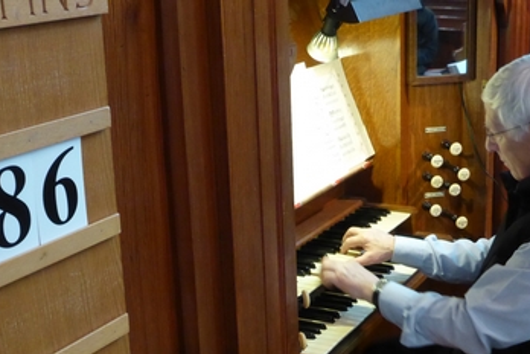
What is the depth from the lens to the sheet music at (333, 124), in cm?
222.5
